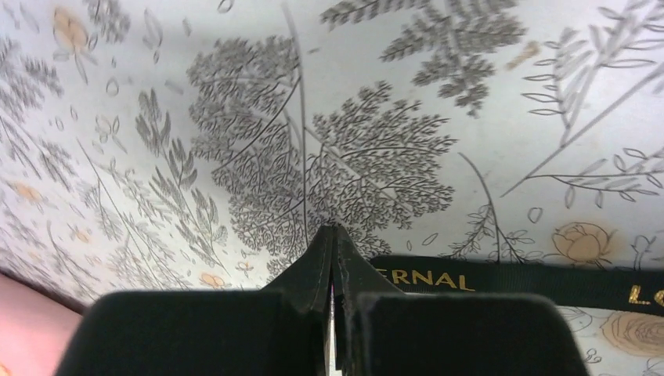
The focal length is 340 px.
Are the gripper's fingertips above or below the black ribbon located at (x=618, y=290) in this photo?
The gripper's fingertips appear above the black ribbon located at (x=618, y=290) in the photo.

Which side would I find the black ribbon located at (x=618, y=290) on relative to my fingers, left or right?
I'd say right.

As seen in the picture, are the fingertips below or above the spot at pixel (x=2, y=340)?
In the picture, the fingertips are above the spot at pixel (x=2, y=340).

